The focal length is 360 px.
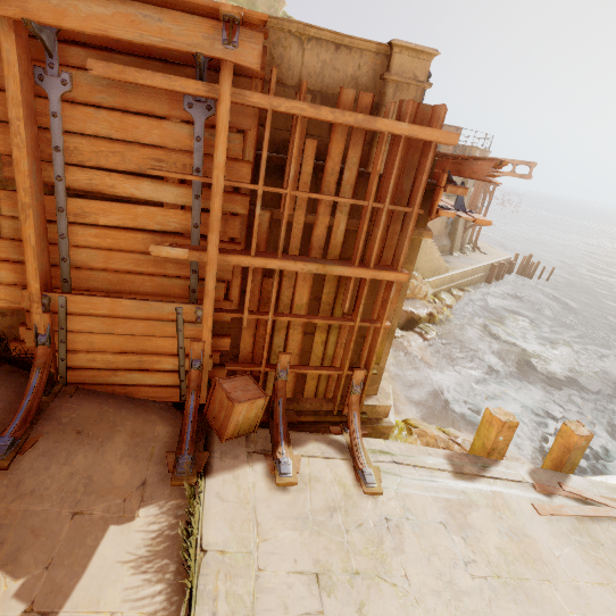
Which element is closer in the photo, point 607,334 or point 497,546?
point 497,546

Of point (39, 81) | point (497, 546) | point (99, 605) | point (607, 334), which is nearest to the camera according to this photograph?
point (99, 605)

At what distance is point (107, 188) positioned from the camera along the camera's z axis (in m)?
4.19

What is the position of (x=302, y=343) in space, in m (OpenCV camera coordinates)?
(-0.09, 0.56, 5.81)

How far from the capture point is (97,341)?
4.70 metres

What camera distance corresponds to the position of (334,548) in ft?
13.9

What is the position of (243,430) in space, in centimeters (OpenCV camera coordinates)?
(-89, 168, 509)

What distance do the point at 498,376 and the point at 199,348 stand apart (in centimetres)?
1365

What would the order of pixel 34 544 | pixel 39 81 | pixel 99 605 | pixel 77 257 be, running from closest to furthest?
pixel 99 605 → pixel 34 544 → pixel 39 81 → pixel 77 257

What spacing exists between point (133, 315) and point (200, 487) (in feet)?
7.33

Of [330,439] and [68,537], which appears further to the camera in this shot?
[330,439]

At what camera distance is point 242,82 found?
400 cm

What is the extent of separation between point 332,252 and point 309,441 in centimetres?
285

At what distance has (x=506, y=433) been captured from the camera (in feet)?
21.8

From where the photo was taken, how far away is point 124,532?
3629 mm

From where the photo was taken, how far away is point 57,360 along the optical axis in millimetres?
4709

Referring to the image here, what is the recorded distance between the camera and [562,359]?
17.1 metres

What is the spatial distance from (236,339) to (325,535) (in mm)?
2798

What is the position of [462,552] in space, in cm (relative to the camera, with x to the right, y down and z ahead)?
(195, 309, 480)

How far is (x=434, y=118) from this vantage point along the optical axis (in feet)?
14.7

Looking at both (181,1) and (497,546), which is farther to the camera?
(497,546)

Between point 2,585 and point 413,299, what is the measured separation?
16013 mm

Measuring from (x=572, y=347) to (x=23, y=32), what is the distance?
22.8 meters
